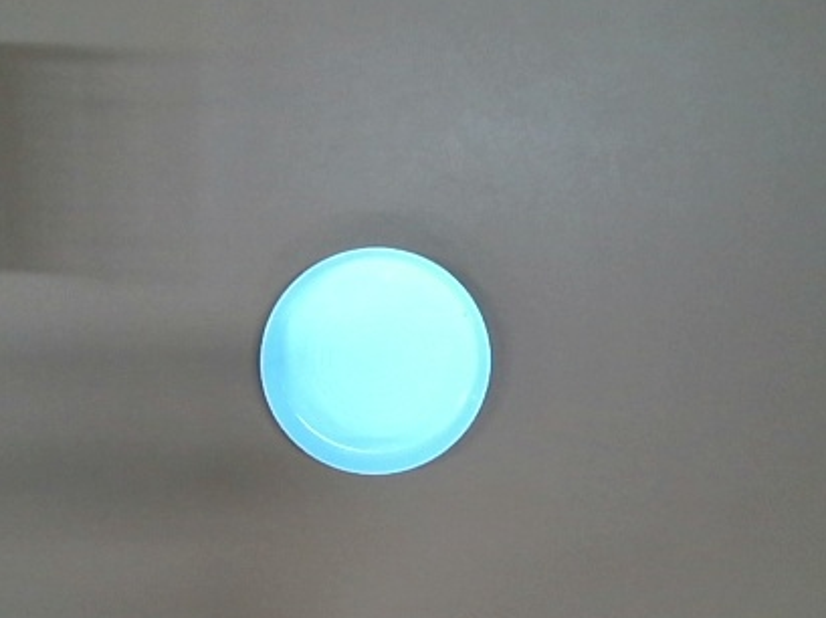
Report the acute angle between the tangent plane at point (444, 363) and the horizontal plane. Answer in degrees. 1°
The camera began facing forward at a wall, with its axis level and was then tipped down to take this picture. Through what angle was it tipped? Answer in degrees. 82°
